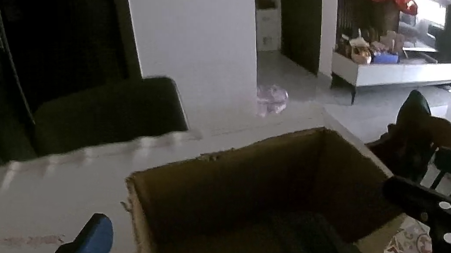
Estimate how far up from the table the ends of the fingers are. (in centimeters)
roughly 21.2 cm
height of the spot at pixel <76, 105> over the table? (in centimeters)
roughly 8.5 cm
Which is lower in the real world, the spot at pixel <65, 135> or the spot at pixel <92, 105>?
the spot at pixel <65, 135>
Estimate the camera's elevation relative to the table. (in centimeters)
roughly 31.6 cm
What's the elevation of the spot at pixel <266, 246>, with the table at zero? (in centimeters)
roughly 1.5 cm
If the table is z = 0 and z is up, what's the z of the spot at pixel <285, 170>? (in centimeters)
roughly 10.5 cm
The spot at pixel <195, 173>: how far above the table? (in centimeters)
roughly 13.7 cm
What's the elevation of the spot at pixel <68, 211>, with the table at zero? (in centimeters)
roughly 0.0 cm
